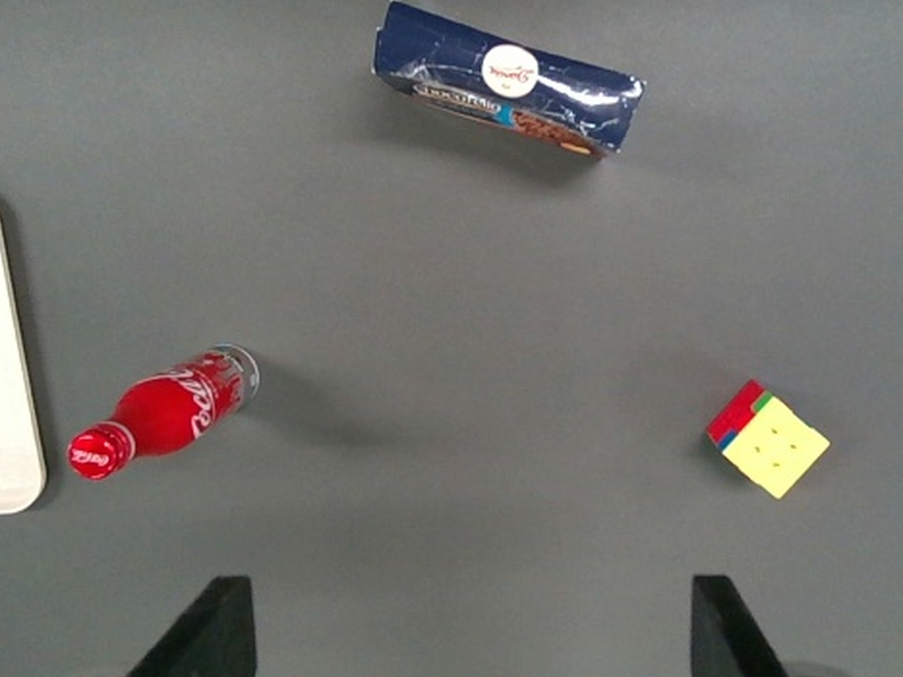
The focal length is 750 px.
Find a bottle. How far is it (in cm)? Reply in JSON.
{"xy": [174, 405], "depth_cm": 47.2}
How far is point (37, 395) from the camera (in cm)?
59.6
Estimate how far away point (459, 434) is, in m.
0.597
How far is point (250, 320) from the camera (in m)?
0.583
